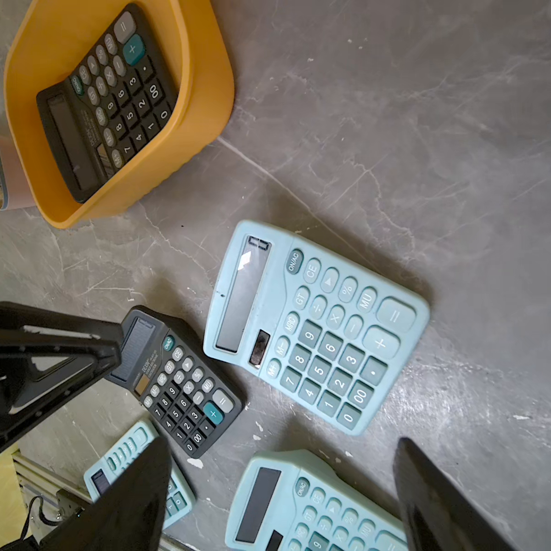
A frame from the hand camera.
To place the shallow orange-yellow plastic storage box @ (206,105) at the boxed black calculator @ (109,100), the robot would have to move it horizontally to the left in the image.
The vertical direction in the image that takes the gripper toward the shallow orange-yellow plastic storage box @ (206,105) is up.
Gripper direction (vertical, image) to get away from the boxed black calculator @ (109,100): down.
